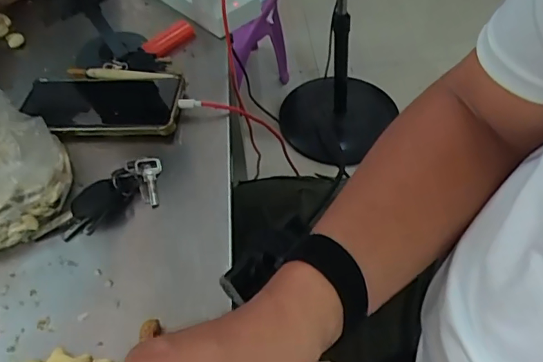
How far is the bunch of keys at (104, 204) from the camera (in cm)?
42.6
